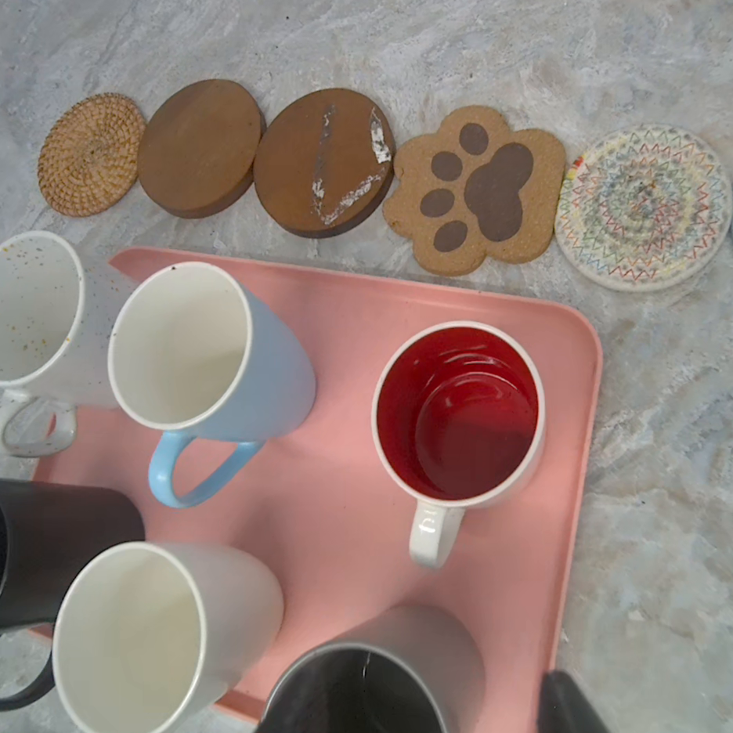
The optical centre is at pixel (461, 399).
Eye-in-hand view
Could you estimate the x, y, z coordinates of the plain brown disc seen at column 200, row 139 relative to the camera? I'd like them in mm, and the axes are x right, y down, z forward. -190, -196, 426
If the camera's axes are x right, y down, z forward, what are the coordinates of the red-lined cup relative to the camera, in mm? 13, 5, 330
